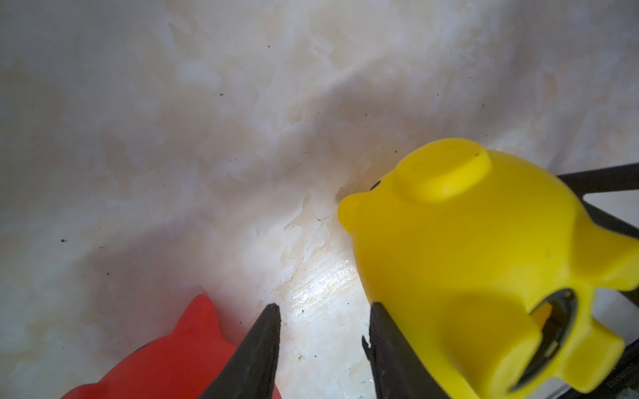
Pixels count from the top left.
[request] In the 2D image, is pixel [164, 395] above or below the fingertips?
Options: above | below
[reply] below
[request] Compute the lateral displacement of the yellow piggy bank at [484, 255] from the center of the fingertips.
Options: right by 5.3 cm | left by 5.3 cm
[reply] right by 5.3 cm
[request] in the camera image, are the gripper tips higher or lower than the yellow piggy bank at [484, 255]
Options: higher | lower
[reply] lower
